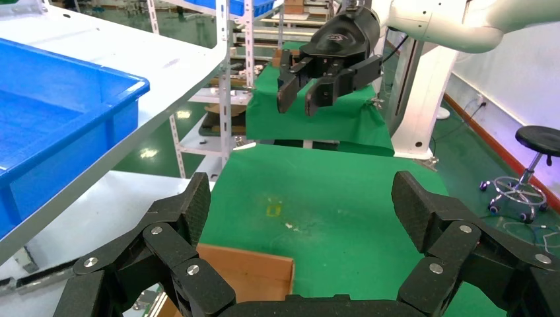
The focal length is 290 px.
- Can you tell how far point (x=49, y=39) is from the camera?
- 22.0 inches
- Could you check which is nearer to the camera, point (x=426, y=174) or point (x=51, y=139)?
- Point (x=51, y=139)
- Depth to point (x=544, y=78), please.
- 106.9 inches
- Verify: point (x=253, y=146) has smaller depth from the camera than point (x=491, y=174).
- Yep
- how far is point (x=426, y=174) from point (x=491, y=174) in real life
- 100.6 inches
